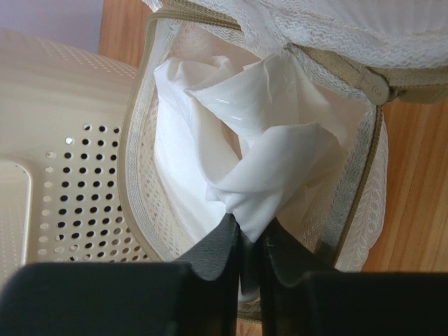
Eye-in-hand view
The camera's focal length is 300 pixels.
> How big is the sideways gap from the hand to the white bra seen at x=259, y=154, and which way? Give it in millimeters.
3 mm to the right
